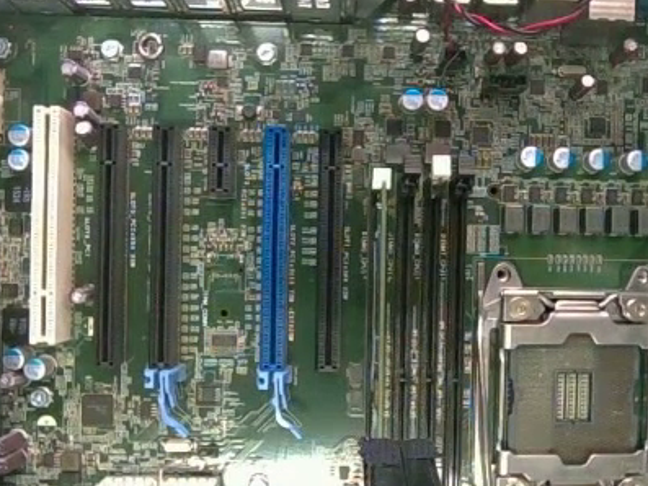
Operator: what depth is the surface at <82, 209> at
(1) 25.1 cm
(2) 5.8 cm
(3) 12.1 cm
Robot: 1
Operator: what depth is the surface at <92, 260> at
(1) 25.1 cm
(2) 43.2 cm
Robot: 1
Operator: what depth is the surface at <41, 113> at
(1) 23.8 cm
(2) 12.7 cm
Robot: 1
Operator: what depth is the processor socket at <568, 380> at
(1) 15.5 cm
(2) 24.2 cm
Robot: 2
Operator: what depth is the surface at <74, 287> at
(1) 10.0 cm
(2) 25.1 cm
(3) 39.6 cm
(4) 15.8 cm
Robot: 2
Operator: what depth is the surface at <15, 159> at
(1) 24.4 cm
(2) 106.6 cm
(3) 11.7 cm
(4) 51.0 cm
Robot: 1
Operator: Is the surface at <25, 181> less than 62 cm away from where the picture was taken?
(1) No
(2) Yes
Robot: 2
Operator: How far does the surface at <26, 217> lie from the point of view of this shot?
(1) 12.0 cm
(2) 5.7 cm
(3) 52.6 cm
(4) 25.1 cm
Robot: 4
